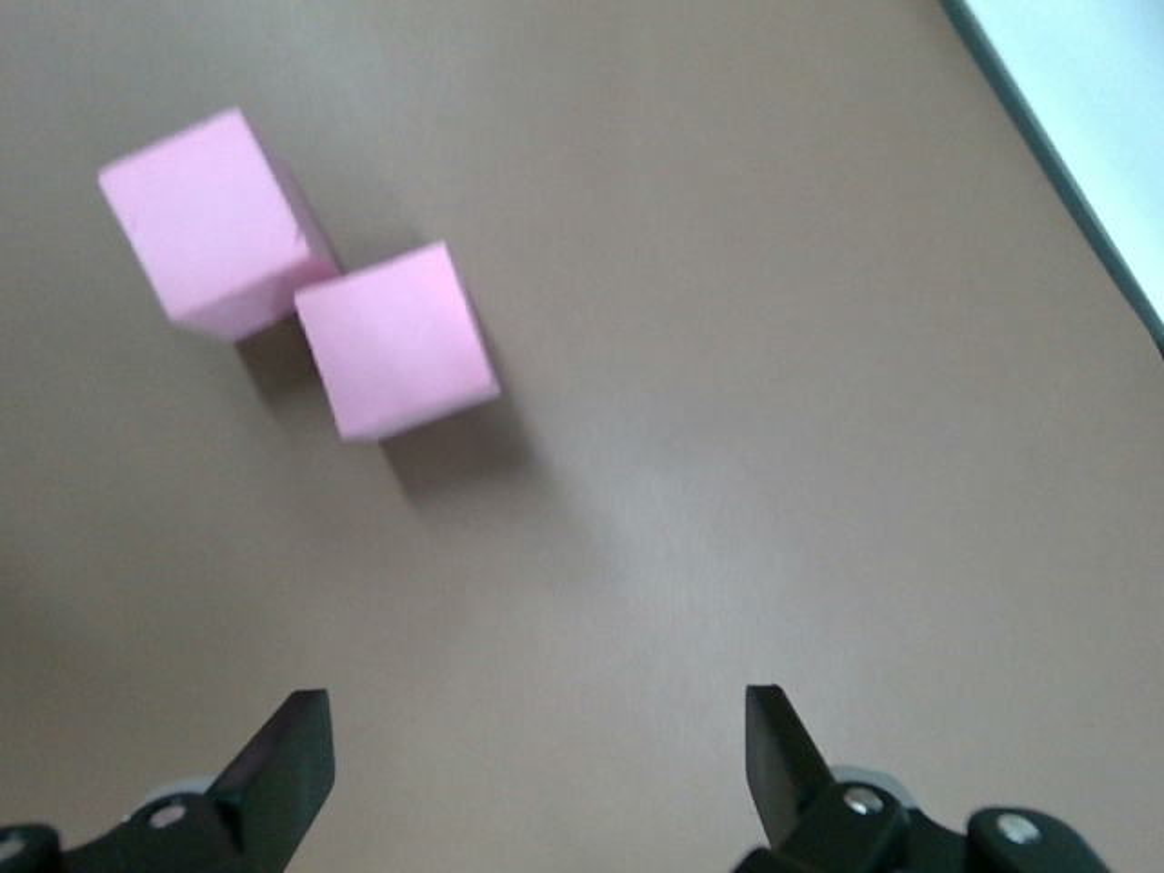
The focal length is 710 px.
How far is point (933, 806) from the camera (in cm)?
35.4
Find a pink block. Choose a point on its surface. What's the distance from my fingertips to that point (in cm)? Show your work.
Where the fingertips would meet: at (539, 695), depth ≈ 16.4 cm
Pink block: at (215, 219), depth ≈ 26.7 cm
Ahead = object depth - fingertip depth = 26.7 - 16.4 = 10.3 cm
Right of the fingertips ≈ -13.1 cm
Down from the fingertips ≈ -14.4 cm
Total distance = √(ahead² + right² + down²) = √(10.3² + (-13.1)² + (-14.4)²) = 22.0 cm
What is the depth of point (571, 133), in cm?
34.1
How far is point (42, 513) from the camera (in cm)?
31.7
